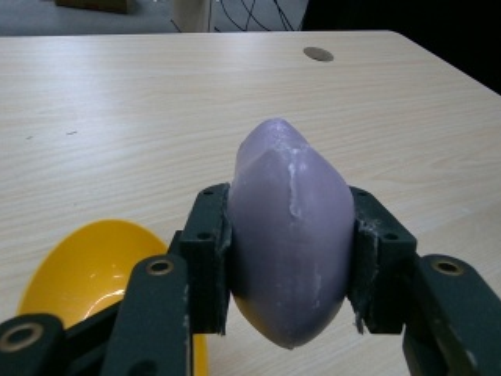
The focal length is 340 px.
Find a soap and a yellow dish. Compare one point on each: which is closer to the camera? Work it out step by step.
Soap: pixel (290, 202), depth: about 7.4 cm
Yellow dish: pixel (79, 281), depth: about 17.4 cm
Compare the depths: 7.4 < 17.4
Answer: soap
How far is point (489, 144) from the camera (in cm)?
43.3
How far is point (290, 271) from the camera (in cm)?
7.4
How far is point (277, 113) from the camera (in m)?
0.392
